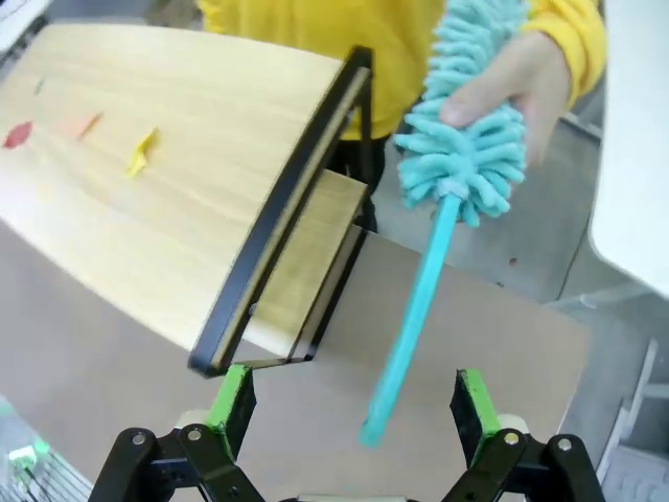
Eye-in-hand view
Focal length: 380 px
measured depth of the spot at (209, 161) (m) = 0.211
measured depth of the spot at (333, 118) (m) = 0.195
measured depth of the spot at (445, 158) (m) = 0.189
measured depth of the spot at (36, 230) (m) = 0.211
measured depth of the spot at (533, 327) (m) = 0.498
measured depth of the spot at (28, 433) (m) = 0.624
